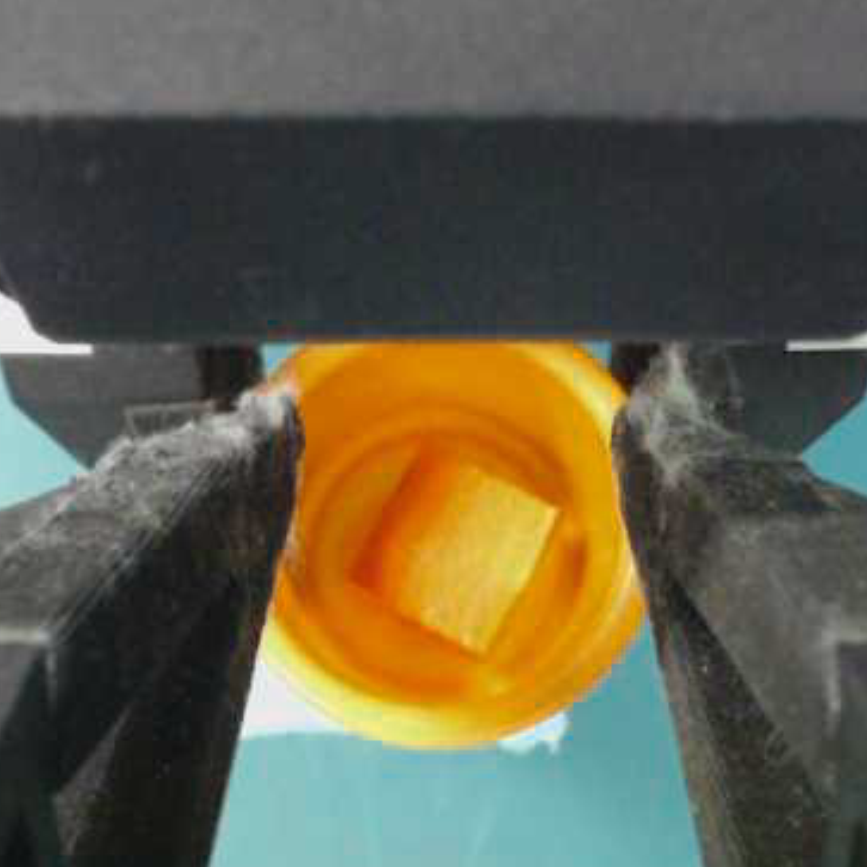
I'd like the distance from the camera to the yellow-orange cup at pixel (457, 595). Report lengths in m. 0.217
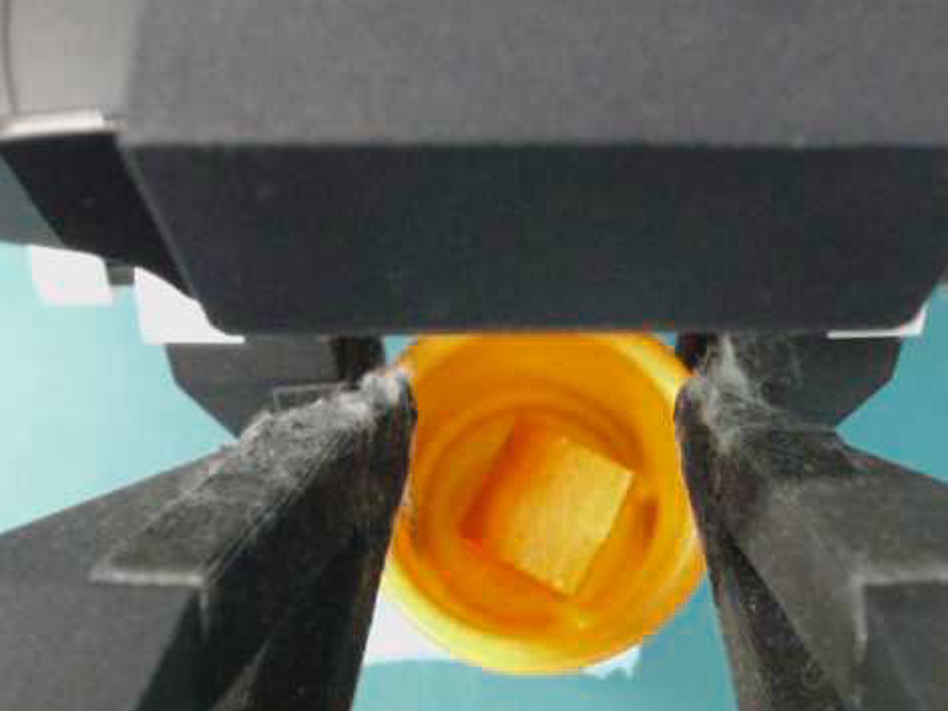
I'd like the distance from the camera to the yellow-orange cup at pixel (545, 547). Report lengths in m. 0.217
